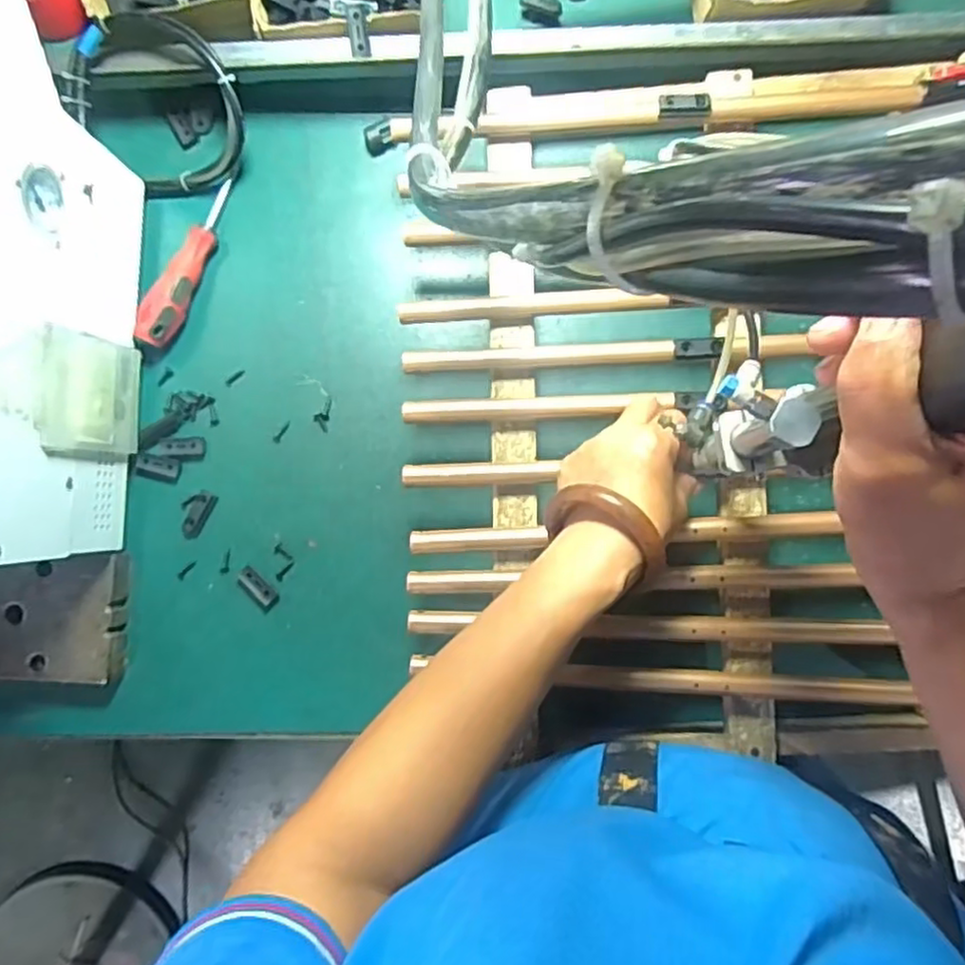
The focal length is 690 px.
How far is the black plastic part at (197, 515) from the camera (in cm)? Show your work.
Edges: (210, 493), (185, 538)
Physical size across the line of sight ≈ 4.2 cm
Apparent size = √((210 - 185)² + (538 - 493)²) = 51 px
Distance = focal length · physical size / apparent size = 690 · 4.2 / 51 = 56.8 cm
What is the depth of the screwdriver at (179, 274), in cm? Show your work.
Edges: (236, 172), (147, 351)
Physical size across the line of sight ≈ 15.9 cm
Apparent size = √((236 - 147)² + (351 - 172)²) = 200 px
Distance = focal length · physical size / apparent size = 690 · 15.9 / 200 = 54.9 cm
